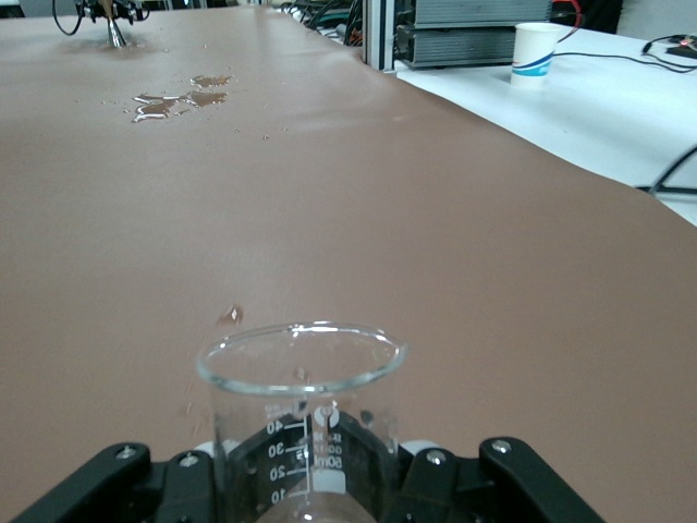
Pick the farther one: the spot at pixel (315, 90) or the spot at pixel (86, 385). the spot at pixel (315, 90)
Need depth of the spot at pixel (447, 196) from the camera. ~14 in
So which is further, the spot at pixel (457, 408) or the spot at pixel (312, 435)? the spot at pixel (457, 408)
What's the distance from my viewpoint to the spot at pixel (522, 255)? ~12 in
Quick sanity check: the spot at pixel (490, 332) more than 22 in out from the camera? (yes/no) no
